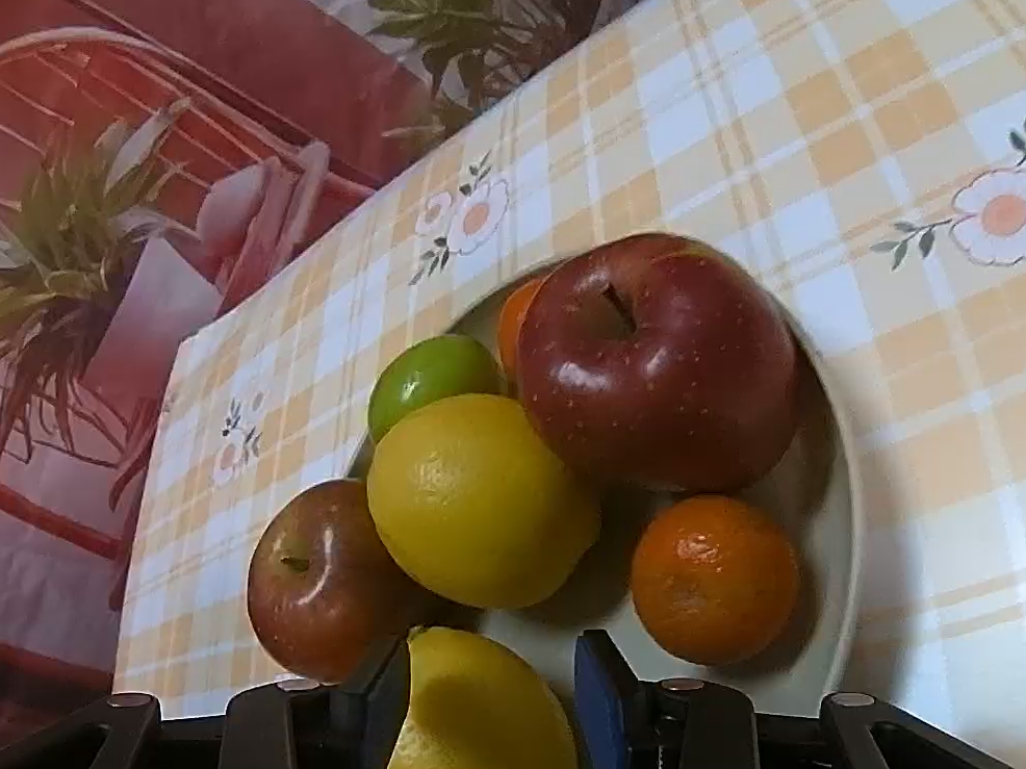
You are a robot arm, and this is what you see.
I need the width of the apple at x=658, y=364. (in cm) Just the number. 6.6
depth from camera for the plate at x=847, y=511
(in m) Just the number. 0.150
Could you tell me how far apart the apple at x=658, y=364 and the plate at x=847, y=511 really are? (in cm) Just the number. 5.1
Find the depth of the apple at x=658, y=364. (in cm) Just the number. 15.4
